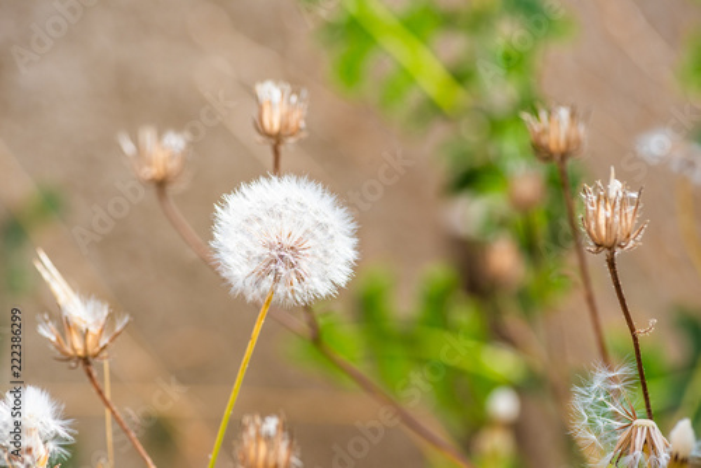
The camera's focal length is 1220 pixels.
Q: how far away is the wilted flower bud located at (x=77, y=318) from the camera in this shot
1) 12.0 cm 2) 18.6 cm 3) 44.2 cm 4) 28.6 cm
A: 4
Q: Estimate how far from the lens the dandelion stem located at (x=581, y=262) is.
1) 21.9 cm 2) 33.8 cm
A: 2
Q: At what distance from the camera does the white dandelion puff located at (x=283, y=241) appear?
1) 19.0 cm 2) 44.8 cm 3) 29.2 cm
A: 3
Q: Give the depth of the spot at pixel (x=83, y=338) relative to the camera.
1) 13.7 cm 2) 28.8 cm
A: 2
Q: Which is at less depth: the spot at pixel (x=262, y=205) or the spot at pixel (x=156, y=174)?
1) the spot at pixel (x=156, y=174) 2) the spot at pixel (x=262, y=205)
A: 2
Q: Measure how far the wilted flower bud located at (x=77, y=318) and the white dandelion puff located at (x=283, y=241) are from each other.
1) 2.6 cm 2) 1.3 cm 3) 10.3 cm 4) 5.2 cm
A: 4
Q: Report the depth value at the spot at pixel (x=257, y=279).
1) 28.6 cm 2) 46.4 cm 3) 75.3 cm 4) 17.6 cm
A: 1
